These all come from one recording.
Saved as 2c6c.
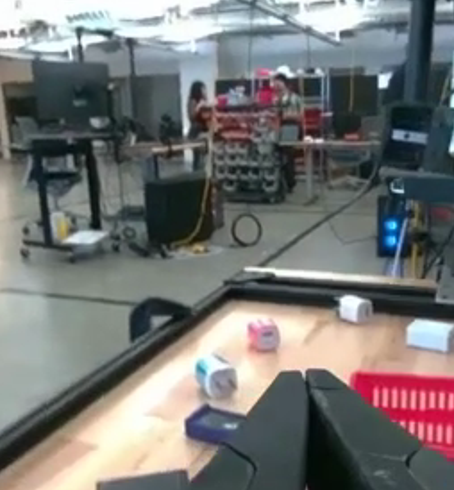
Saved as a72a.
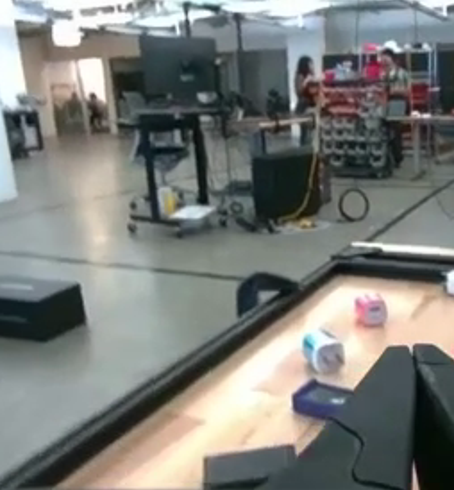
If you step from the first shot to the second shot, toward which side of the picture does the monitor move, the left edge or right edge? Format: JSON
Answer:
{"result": "right edge"}
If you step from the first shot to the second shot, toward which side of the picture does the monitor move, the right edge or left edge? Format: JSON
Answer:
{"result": "right edge"}
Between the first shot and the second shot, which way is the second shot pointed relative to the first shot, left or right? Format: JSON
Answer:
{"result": "left"}
